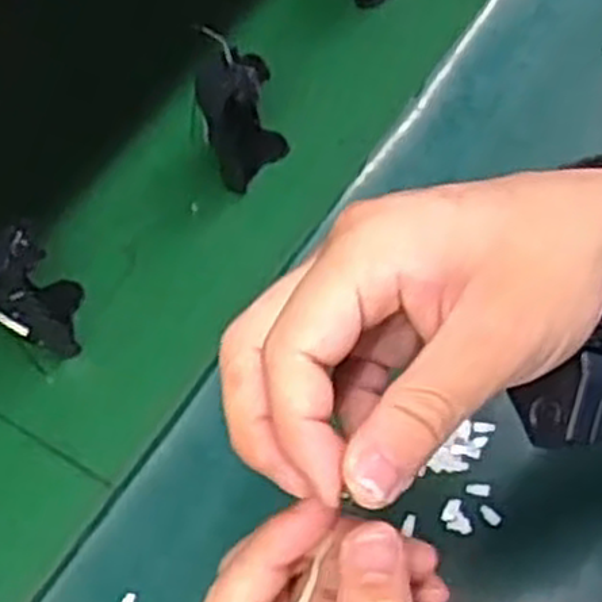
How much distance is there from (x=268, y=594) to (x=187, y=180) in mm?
320

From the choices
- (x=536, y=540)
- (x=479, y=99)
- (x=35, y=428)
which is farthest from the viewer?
(x=479, y=99)

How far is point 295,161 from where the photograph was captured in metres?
0.586

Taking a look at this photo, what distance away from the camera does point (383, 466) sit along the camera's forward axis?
0.282 metres

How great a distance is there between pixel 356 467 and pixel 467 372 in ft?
0.136

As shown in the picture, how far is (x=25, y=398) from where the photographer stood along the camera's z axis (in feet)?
1.751

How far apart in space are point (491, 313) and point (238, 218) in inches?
11.61

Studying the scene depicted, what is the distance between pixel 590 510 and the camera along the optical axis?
18.80 inches

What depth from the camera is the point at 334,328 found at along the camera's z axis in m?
0.287

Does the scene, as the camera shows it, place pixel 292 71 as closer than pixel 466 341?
No

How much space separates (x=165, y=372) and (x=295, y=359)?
25.6 cm

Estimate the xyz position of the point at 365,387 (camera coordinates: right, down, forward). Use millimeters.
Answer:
(23, 30, 346)

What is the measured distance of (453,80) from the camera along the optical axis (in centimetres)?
58.1

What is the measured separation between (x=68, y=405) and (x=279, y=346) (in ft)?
0.892

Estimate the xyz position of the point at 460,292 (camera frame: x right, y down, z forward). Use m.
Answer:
(0.047, -0.002, 0.290)

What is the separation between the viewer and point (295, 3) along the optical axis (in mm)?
647

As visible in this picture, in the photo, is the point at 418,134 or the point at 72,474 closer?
the point at 72,474

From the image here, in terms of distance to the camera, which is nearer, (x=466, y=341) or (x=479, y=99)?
(x=466, y=341)

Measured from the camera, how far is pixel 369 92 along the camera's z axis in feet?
1.999

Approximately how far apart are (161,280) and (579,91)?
26.9 centimetres

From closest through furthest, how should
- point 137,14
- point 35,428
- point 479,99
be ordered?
point 35,428
point 479,99
point 137,14

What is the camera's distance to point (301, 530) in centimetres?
30.3

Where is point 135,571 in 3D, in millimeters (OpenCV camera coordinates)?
(-77, 126, 477)
